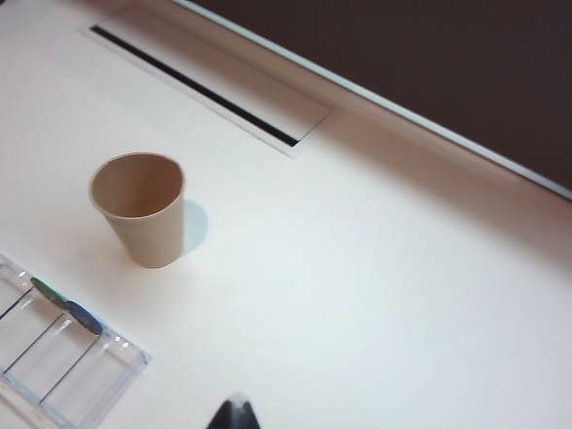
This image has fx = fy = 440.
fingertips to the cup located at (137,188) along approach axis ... 30.4 cm
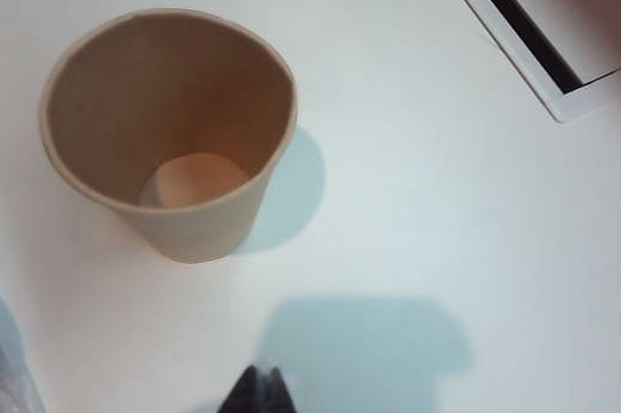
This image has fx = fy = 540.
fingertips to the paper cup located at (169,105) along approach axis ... 13.3 cm
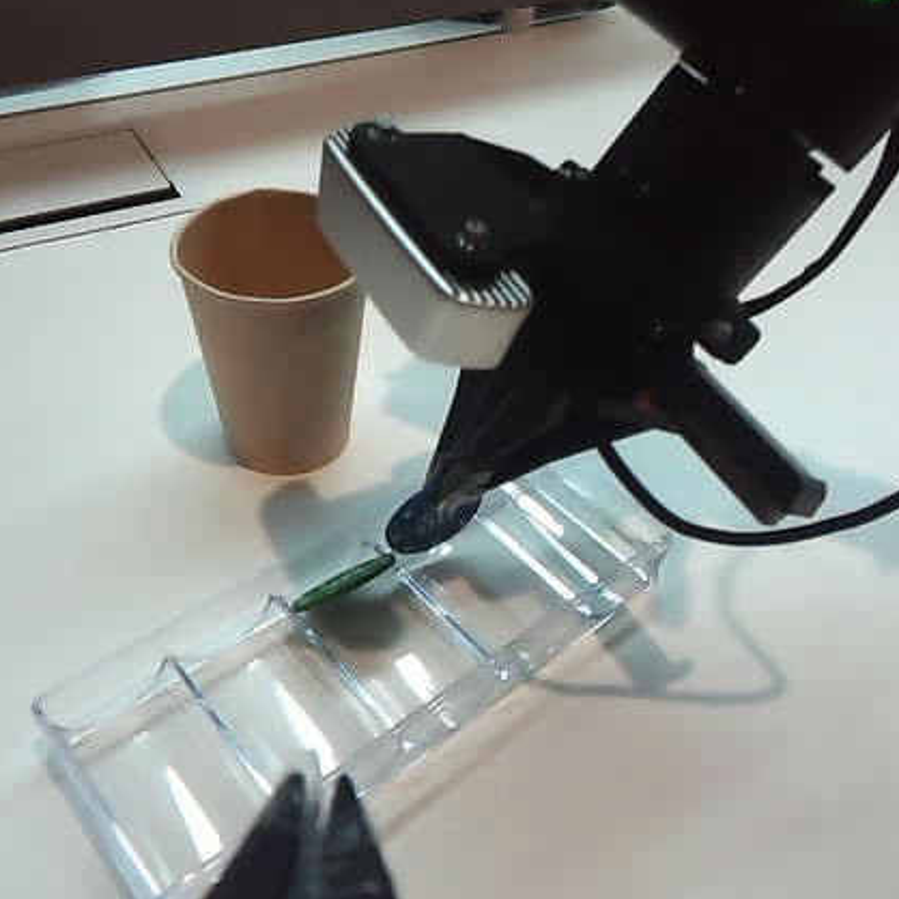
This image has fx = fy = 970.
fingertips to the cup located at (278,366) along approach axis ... 24.7 cm
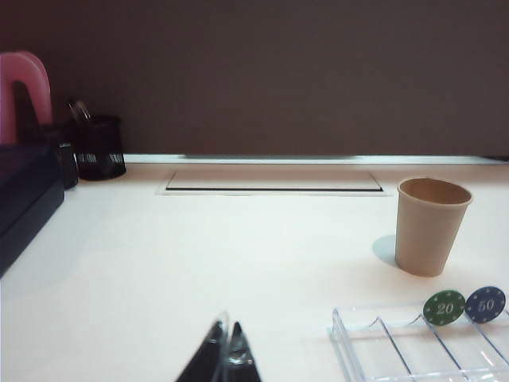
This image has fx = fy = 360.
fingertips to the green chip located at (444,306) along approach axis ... 16.5 cm
